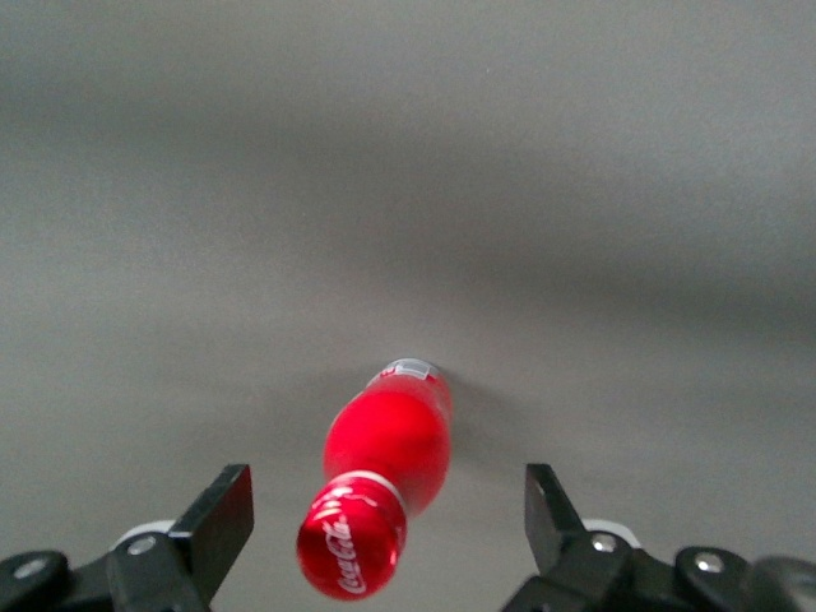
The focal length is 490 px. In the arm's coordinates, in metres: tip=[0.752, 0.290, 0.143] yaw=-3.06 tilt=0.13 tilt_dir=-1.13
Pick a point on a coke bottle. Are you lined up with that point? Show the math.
Coke bottle: pixel (383, 448)
Going straight down, the gripper lands at: (382, 475)
Gap right in the image ~ 0.000 m
Gap up in the image ~ 0.007 m
Image right, in the arm's axes = (cos(yaw), sin(yaw)) = (cos(-3.06), sin(-3.06)) = (-0.997, -0.082)
Image up, in the arm's axes = (-sin(yaw), cos(yaw)) = (0.082, -0.997)
Move = gap right * image right + gap up * image up = 0.000 * (-0.997, -0.082) + 0.007 * (0.082, -0.997) = (0.001, -0.007) m
New position = tip + move = (0.752, 0.290) + (0.001, -0.007) = (0.753, 0.283) m
Distance to move = sqrt(0.001**2 + (-0.007)**2) = 0.007 m
Lined up (within 0.02 m)? 0.007 < 0.02, so yes
